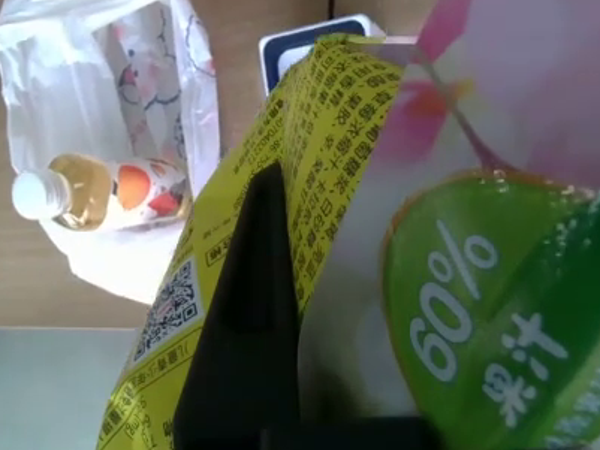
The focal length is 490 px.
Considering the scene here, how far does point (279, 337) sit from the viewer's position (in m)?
0.075

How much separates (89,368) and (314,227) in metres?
1.629

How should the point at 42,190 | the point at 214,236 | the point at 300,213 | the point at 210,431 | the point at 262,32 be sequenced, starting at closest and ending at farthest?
1. the point at 210,431
2. the point at 300,213
3. the point at 214,236
4. the point at 42,190
5. the point at 262,32

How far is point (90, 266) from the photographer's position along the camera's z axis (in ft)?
1.469

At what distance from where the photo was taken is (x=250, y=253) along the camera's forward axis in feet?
0.284

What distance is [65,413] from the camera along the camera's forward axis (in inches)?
60.91

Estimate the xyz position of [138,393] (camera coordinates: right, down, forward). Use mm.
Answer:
(-34, 36, 101)

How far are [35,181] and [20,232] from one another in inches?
12.14

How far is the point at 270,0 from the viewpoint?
17.56 inches

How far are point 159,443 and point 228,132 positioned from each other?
1.321 feet

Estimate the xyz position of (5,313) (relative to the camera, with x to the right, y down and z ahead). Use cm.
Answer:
(-39.4, 11.8, 62.2)

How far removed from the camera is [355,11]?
1.374ft

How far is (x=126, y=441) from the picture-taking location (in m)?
0.101

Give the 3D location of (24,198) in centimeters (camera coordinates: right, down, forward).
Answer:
(-20.3, -2.0, 34.3)

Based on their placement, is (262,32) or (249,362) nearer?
(249,362)

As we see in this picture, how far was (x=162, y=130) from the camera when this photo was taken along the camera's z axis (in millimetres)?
498

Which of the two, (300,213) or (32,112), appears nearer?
(300,213)

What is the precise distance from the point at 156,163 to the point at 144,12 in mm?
166

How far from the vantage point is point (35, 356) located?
1588 mm

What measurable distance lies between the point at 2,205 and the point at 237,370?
26.01 inches

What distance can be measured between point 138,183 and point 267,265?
360 millimetres

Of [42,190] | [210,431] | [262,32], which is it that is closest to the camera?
[210,431]

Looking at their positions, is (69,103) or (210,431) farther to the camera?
(69,103)
